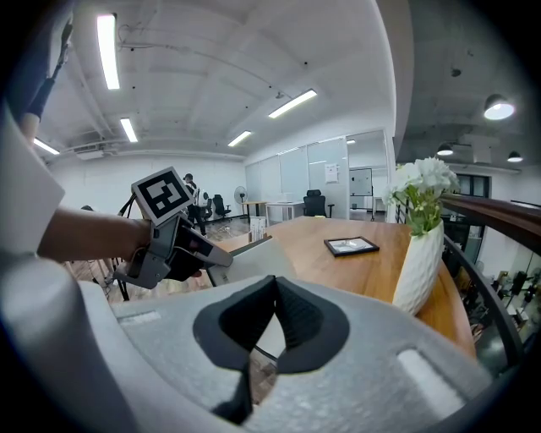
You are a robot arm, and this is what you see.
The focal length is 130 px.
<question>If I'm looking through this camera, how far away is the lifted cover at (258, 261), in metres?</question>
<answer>0.26 metres</answer>
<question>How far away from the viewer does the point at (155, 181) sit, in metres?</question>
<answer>0.13 metres</answer>
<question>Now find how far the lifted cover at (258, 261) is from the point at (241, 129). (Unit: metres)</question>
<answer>5.01 metres</answer>
